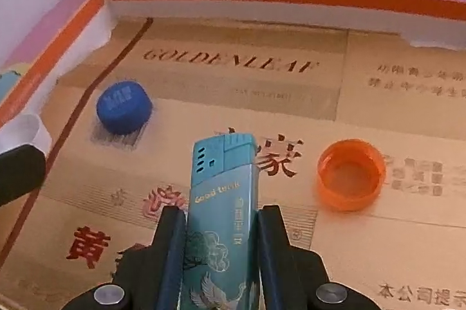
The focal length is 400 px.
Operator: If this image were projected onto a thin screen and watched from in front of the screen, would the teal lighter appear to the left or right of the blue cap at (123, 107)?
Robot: right
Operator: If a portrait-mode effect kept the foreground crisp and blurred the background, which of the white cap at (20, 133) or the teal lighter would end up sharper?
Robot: the teal lighter
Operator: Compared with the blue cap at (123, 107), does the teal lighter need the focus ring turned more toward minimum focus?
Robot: yes
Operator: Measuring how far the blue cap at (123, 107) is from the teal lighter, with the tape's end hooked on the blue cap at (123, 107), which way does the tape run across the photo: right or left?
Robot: right
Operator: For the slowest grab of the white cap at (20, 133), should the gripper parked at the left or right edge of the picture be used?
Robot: right
